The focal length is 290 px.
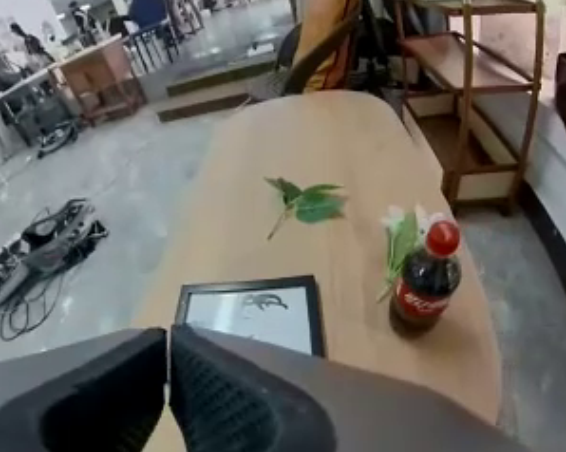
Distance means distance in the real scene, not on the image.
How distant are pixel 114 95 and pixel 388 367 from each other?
10.056 ft

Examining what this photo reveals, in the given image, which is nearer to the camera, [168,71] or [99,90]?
[99,90]

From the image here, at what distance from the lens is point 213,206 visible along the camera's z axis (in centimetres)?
59.6

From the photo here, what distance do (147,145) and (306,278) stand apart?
1902 millimetres

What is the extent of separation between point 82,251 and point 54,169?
1395 millimetres

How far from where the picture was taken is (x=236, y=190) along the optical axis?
24.45 inches

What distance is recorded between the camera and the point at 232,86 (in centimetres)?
216.2

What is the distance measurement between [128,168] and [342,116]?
150.9 cm

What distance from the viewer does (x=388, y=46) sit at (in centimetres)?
132.5

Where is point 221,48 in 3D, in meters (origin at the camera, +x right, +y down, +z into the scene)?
(-0.525, -1.829, 2.630)

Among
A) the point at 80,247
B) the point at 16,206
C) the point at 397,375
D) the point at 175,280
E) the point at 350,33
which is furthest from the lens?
the point at 16,206

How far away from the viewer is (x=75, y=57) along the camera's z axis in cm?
189.9

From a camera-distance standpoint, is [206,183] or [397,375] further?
[206,183]

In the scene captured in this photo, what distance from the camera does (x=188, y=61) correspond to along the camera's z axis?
2589 millimetres

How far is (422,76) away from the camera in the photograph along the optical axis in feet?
5.487

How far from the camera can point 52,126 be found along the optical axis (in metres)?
2.620

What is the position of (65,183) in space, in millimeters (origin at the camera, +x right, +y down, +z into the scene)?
(-1590, -295, 1715)

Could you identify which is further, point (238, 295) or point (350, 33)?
point (350, 33)

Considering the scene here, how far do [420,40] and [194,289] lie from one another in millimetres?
1388

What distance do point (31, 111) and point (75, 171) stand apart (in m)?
2.052

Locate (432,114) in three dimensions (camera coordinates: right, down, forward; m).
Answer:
(0.788, -0.529, 1.461)

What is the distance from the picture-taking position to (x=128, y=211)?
4.513 ft

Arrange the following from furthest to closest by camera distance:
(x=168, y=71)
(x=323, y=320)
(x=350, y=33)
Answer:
1. (x=168, y=71)
2. (x=350, y=33)
3. (x=323, y=320)
